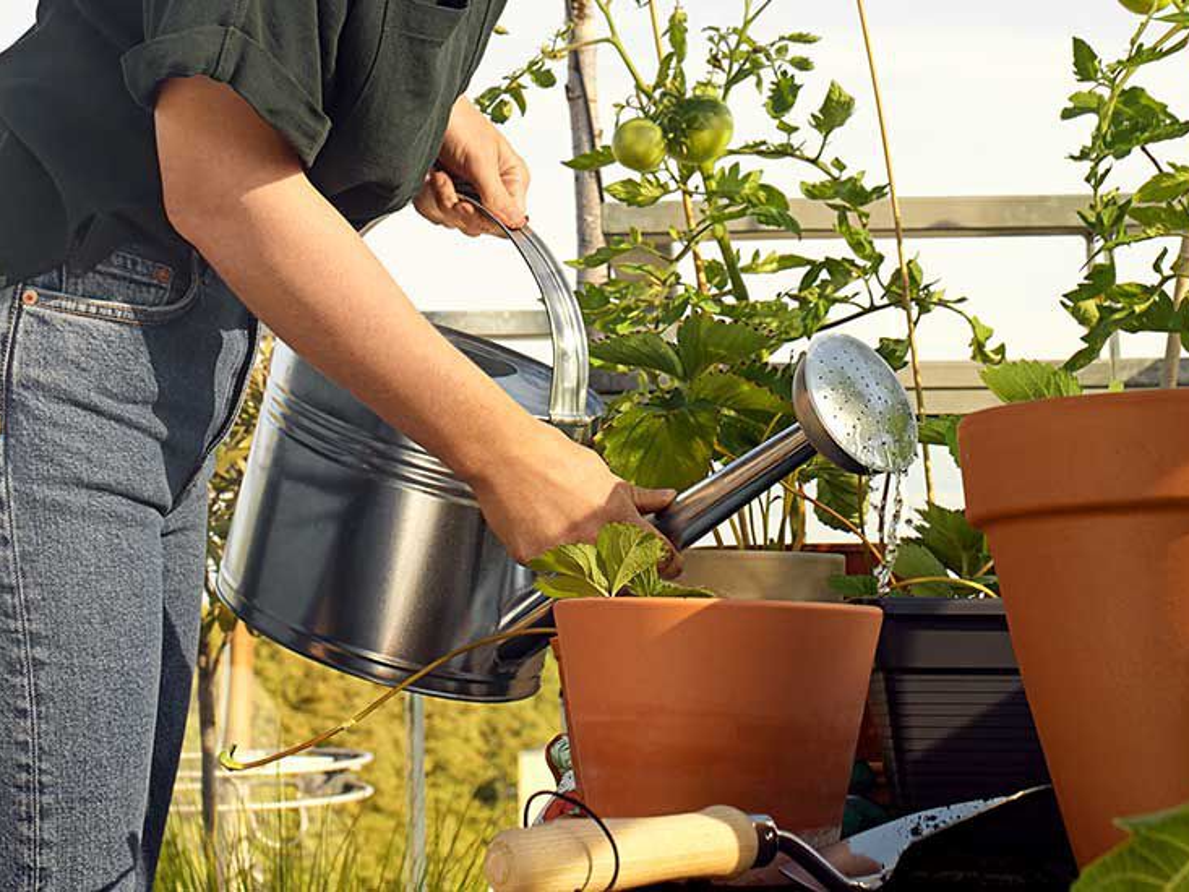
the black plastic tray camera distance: 1.76 m
